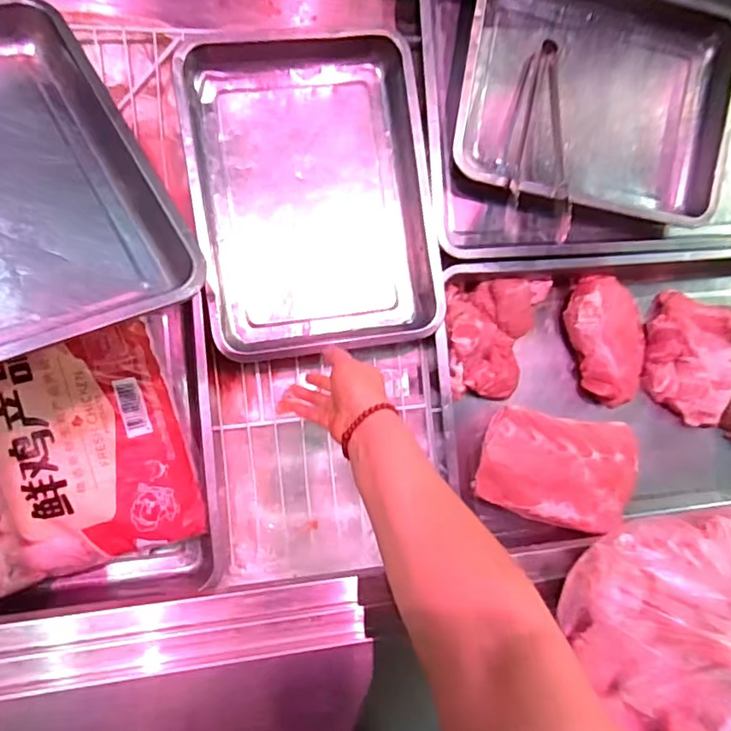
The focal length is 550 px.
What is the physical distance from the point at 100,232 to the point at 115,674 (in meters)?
0.386

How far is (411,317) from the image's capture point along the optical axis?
0.731 m

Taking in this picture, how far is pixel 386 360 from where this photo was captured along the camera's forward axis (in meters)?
0.743

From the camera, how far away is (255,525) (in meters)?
0.680

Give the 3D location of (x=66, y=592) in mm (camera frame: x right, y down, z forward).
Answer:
(-356, 269, 602)

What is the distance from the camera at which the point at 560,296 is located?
2.673 feet

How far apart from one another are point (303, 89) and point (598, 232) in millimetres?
443

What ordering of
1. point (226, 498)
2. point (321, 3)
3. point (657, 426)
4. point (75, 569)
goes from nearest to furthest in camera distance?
point (75, 569), point (226, 498), point (321, 3), point (657, 426)

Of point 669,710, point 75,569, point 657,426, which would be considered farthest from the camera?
point 657,426

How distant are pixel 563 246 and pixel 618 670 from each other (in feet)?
1.629

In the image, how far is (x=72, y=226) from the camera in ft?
1.646

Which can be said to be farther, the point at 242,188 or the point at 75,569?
the point at 242,188

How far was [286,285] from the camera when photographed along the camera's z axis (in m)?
0.712

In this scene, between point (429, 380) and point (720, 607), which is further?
point (429, 380)

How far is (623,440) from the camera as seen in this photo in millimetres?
790

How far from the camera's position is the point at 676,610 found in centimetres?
43.9

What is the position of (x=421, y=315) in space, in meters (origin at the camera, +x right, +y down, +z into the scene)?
(0.068, -0.063, 0.726)

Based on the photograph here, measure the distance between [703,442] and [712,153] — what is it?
0.394 meters

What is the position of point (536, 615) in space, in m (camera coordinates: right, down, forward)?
(0.102, 0.153, 0.339)

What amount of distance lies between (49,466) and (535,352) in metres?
0.635

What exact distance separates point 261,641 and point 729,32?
95.2 centimetres

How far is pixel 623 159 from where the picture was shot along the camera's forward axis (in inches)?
32.68

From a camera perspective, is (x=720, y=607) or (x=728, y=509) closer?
(x=720, y=607)
